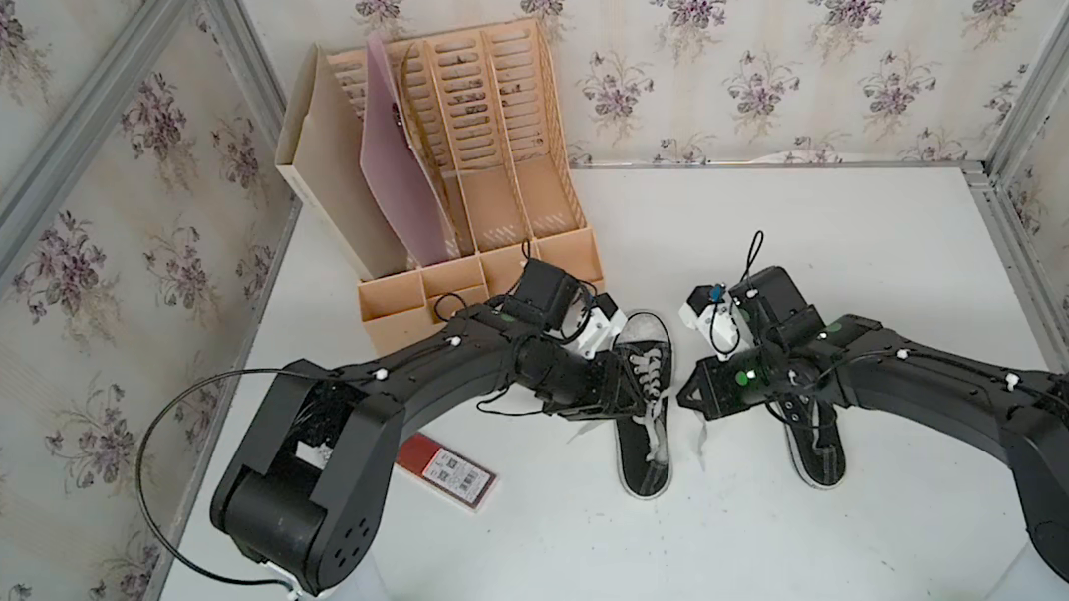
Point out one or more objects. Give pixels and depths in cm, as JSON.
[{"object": "beige folder", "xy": [319, 151], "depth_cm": 87.7}, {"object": "red card", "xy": [430, 460], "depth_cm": 88.9}]
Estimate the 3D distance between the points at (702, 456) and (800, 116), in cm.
59.3
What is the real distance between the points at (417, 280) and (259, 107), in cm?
41.3
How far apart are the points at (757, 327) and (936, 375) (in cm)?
20.7
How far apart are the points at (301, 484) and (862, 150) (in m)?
1.050
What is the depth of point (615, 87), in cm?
115.8
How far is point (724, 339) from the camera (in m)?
0.825
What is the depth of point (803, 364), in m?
0.677
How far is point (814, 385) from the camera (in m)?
0.668
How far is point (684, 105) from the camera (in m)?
1.188
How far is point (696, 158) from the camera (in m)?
1.266
